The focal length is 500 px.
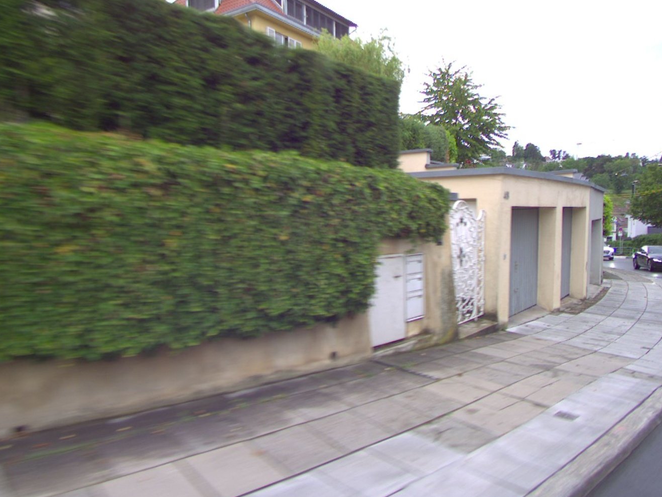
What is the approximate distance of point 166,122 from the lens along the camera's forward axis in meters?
4.49

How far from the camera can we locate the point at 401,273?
628 centimetres

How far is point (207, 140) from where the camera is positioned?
16.2 ft

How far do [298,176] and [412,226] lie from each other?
1962mm

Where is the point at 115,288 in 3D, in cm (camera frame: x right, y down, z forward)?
(-153, 27, 345)

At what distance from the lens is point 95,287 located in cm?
338

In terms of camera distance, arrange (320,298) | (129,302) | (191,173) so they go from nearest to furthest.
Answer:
(129,302)
(191,173)
(320,298)

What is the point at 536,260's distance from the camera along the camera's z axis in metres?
10.6

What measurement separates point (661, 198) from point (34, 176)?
51.5 meters

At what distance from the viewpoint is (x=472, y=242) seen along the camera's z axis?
8030mm

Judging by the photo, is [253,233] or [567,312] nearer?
[253,233]

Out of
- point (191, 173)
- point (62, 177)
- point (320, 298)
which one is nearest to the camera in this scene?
point (62, 177)

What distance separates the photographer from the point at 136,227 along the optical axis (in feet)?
11.7

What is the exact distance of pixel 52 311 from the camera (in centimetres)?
315

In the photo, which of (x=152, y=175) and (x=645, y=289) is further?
(x=645, y=289)

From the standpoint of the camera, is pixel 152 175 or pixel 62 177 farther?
pixel 152 175

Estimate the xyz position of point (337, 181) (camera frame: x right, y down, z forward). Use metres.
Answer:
(0.06, -0.64, 4.96)

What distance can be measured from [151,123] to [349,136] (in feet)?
8.79

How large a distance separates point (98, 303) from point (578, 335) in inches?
295

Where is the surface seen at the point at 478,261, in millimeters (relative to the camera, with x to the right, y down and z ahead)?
(2337, 198, 8125)

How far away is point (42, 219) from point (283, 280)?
6.78 ft

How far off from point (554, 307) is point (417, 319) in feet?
17.6

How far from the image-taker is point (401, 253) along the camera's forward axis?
628 centimetres
